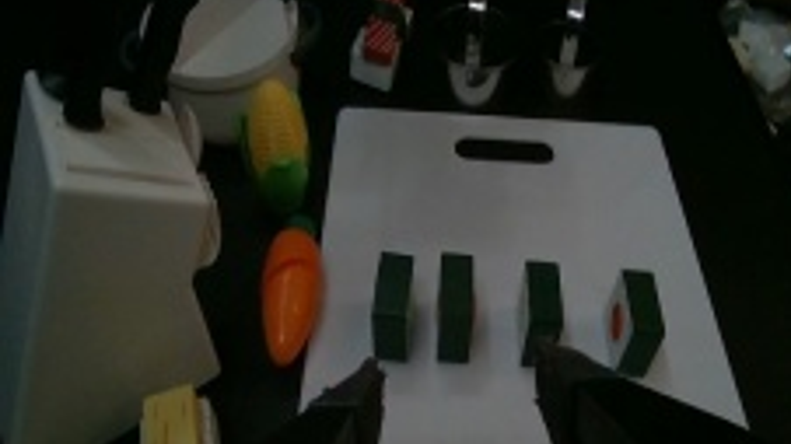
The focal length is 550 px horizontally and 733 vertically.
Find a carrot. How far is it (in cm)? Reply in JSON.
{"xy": [295, 270], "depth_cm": 34.1}
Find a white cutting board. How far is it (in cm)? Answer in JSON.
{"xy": [470, 442], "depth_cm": 32.9}
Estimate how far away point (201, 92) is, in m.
0.411
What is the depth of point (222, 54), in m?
0.421
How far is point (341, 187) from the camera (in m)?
0.416
